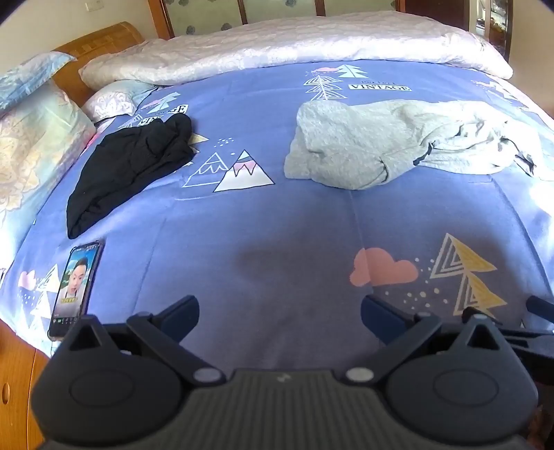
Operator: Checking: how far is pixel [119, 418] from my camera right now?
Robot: Roughly 0.037 m from the viewpoint.
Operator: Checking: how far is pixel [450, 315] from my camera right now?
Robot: Roughly 0.196 m from the viewpoint.
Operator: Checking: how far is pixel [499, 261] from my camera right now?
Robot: Roughly 0.219 m from the viewpoint.
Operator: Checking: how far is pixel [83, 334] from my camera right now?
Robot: Roughly 0.068 m from the viewpoint.
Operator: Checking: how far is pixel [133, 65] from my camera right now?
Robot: Roughly 0.775 m from the viewpoint.
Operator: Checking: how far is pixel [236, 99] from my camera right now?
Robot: Roughly 0.590 m from the viewpoint.
